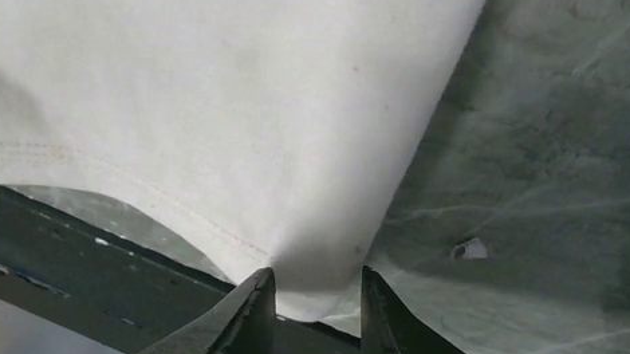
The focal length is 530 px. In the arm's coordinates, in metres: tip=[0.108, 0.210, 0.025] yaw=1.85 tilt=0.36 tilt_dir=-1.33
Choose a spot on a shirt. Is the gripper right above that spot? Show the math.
Shirt: pixel (205, 58)
Where the gripper would land: (320, 272)
Error right in the picture ≈ -0.028 m
Error up in the picture ≈ 0.060 m
Picture right, in the arm's axes = (cos(yaw), sin(yaw)) = (cos(1.85), sin(1.85)) = (-0.276, 0.961)
Picture up, in the arm's axes = (-sin(yaw), cos(yaw)) = (-0.961, -0.276)
Move = error right × picture right + error up × picture up = -0.028 × (-0.276, 0.961) + 0.060 × (-0.961, -0.276) = (-0.050, -0.043) m
New position = tip + move = (0.108, 0.210) + (-0.050, -0.043) = (0.058, 0.167) m
Length of the move = √((-0.050)² + (-0.043)²) = 0.066 m
Lined up (within 0.02 m)? 0.066 ≥ 0.02, so no
